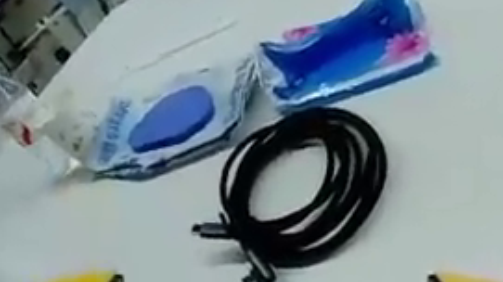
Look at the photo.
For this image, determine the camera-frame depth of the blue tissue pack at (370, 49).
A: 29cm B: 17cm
A
